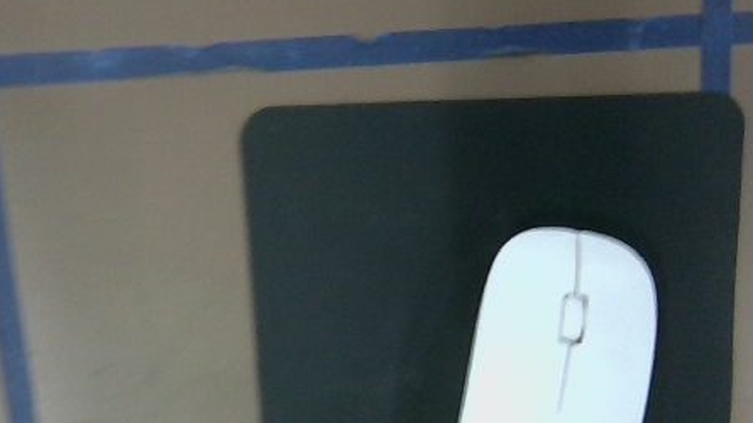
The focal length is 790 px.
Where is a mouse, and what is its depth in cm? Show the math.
Pixel: (564, 339)
Endpoints: (465, 377), (645, 409)
Apparent size = sqrt((645 - 465)**2 + (409 - 377)**2) = 183 px
Physical size ~ 6.0 cm
Depth = focal length * physical size / apparent size = 790 * 6.0 / 183 = 25.9 cm
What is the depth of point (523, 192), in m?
0.26
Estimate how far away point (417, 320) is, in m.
0.27
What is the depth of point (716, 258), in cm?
26.6
